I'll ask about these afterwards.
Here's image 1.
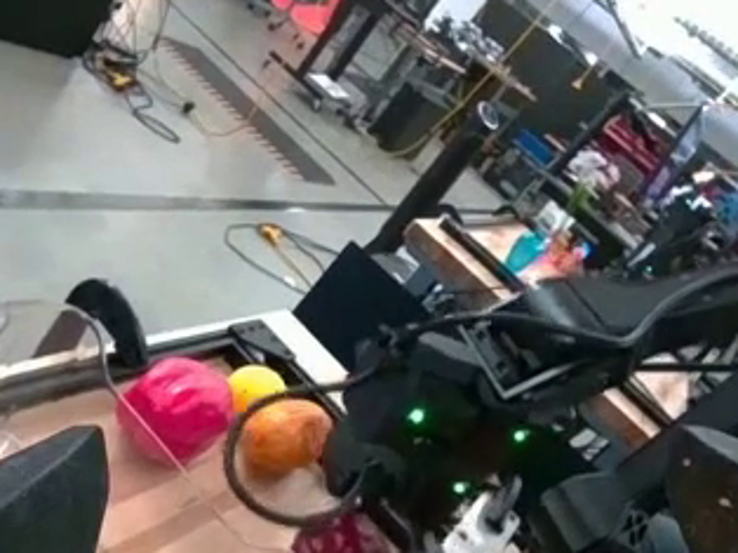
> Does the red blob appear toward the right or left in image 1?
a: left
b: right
a
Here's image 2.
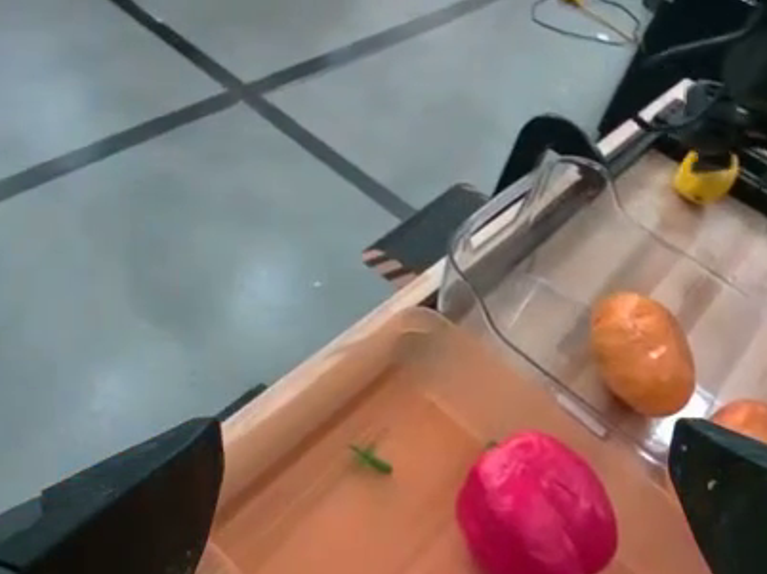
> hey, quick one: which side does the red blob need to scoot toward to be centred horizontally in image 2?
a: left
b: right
a
